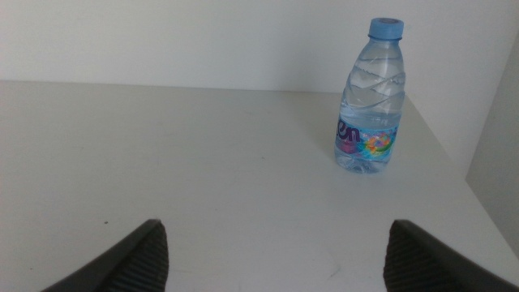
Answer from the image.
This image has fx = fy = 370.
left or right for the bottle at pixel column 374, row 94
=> right
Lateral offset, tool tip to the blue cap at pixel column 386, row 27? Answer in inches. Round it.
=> 4 to the right
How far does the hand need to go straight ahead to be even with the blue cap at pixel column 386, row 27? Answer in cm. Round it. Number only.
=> 26
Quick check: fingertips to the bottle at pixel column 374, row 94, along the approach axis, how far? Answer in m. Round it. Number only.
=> 0.28
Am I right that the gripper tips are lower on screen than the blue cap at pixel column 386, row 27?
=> yes
